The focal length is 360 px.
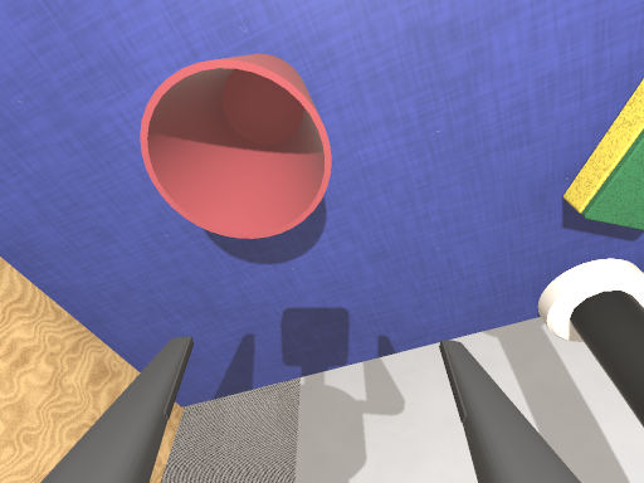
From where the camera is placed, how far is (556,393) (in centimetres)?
62.1

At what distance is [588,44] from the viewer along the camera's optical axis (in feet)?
0.717

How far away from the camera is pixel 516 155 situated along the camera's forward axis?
26.0cm

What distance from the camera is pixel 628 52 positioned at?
0.221 metres

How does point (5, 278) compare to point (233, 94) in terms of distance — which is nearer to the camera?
point (233, 94)

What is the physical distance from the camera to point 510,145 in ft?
0.838

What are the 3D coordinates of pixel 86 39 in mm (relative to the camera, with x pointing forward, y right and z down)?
(216, -140, -120)

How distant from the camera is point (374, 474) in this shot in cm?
63.7

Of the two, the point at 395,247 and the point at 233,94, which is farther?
the point at 395,247

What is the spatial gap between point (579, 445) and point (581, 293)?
1.304 feet

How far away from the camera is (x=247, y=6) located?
20.7 cm

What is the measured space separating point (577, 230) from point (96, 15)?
0.371m

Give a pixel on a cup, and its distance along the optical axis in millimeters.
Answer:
(237, 146), 237 millimeters

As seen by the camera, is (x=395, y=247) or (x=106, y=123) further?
(x=395, y=247)

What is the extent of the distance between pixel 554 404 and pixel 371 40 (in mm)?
661

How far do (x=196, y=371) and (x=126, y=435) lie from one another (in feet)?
1.129

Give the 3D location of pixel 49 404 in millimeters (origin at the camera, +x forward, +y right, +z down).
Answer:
(320, -239, 143)

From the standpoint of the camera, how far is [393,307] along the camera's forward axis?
35.1 cm
